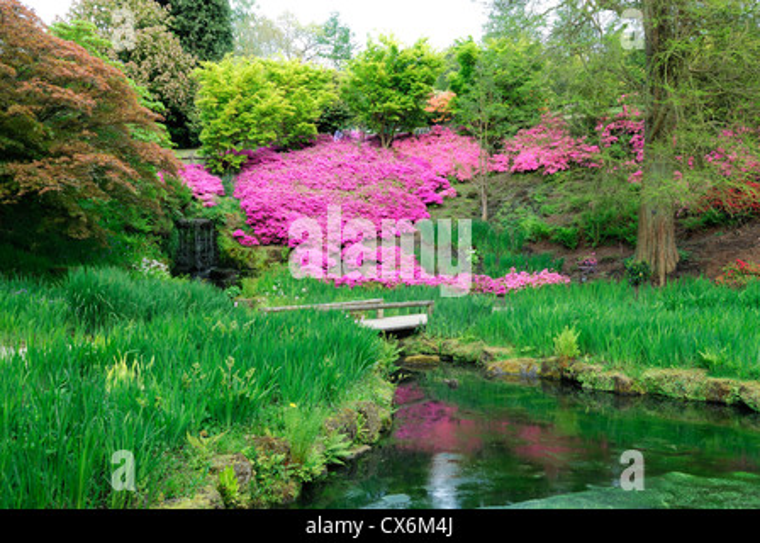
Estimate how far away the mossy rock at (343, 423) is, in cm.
486.7
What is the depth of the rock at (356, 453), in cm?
475.0
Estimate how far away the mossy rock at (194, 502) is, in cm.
325.9
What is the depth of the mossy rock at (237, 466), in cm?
363.3
